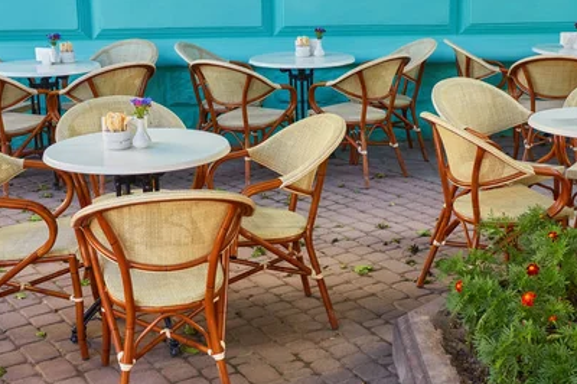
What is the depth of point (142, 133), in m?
3.791
